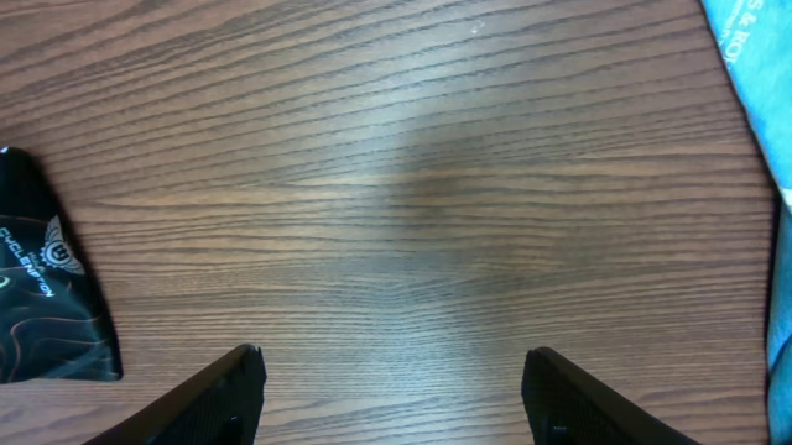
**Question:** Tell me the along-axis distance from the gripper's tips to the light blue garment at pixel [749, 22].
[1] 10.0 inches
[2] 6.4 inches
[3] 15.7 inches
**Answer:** [2]

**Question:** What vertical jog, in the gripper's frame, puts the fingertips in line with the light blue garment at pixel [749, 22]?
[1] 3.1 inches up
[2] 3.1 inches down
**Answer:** [1]

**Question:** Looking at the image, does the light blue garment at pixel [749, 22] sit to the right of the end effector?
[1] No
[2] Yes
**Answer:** [2]

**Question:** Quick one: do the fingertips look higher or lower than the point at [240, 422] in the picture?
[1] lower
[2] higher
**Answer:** [2]

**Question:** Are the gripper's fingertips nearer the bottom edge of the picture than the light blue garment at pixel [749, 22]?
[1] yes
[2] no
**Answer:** [1]

